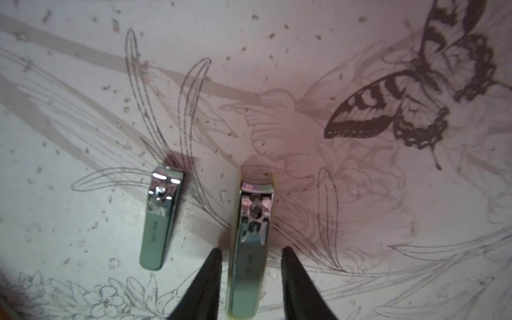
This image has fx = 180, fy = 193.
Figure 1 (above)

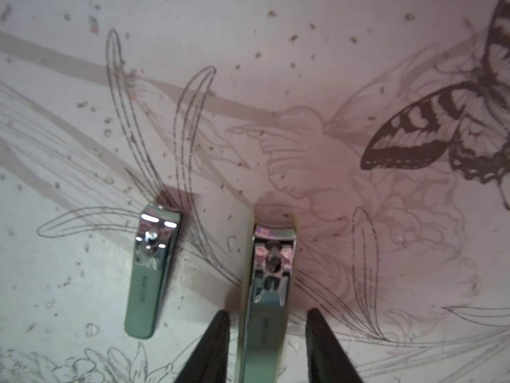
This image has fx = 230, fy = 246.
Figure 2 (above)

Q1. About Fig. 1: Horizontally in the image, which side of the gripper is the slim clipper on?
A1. Left.

